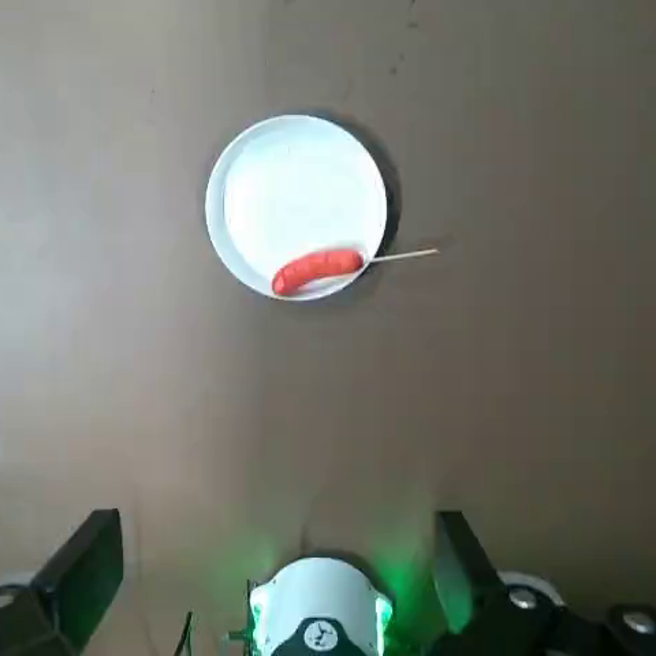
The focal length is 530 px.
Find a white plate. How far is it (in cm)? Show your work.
Position in the image: (295, 190)
Edge pixels: (295, 115), (295, 299)
Apparent size = 299 - 115 = 184 px
Physical size ≈ 18.5 cm
Distance from the camera = focal length × physical size / apparent size = 530 × 18.5 / 184 = 53.3 cm
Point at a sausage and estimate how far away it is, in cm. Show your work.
Position in the image: (319, 265)
Edge pixels: (272, 283), (360, 253)
Apparent size = √((360 - 272)² + (283 - 253)²) = 93 px
Physical size ≈ 9.6 cm
Distance from the camera = focal length × physical size / apparent size = 530 × 9.6 / 93 = 54.7 cm
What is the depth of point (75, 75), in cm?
52.4
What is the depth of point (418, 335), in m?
0.59
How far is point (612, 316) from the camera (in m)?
0.57
